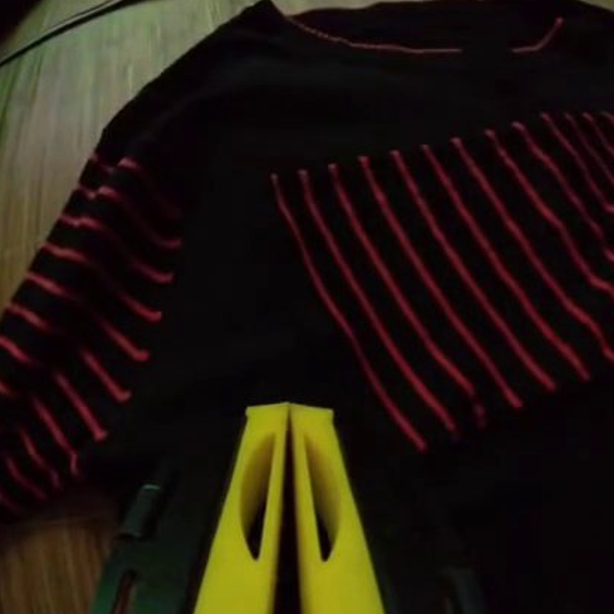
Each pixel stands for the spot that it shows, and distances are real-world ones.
Point (575,488) and point (362,386) are 12.6 centimetres apart.
The distance of point (52,108) from point (188,191) is about 21.8 centimetres.
The distance separating point (145,270) and point (541,319) is roughly 22.3 centimetres.
The z-distance from the camera to point (541,319) is 20.9 centimetres.
Point (575,488) lies at roughly 17.9 centimetres from the camera.
Along the camera's viewing axis, point (188,191) is 25.3 centimetres out.
